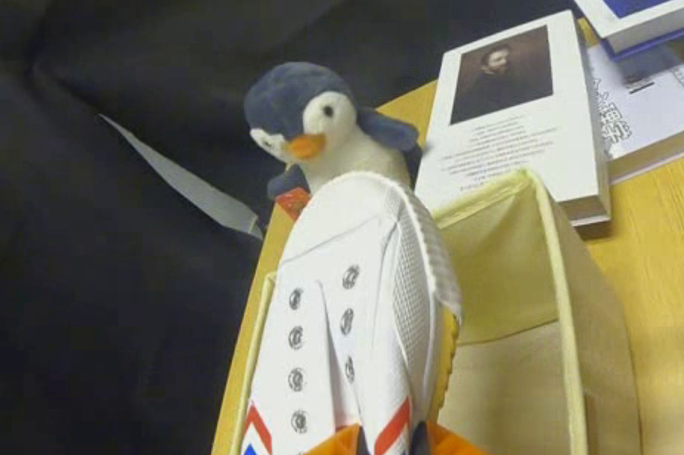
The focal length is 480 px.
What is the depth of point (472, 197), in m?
0.24
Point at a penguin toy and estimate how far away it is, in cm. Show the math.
Location: (328, 136)
Edge pixels: (250, 132), (402, 122)
Size in the image = sqrt((402 - 250)^2 + (132 - 122)^2) = 152 px
Real size: about 14.5 cm
Distance from the camera = focal length * real size / size in the image = 480 * 14.5 / 152 = 45.8 cm
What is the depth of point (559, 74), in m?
0.41
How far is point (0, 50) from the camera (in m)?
0.63
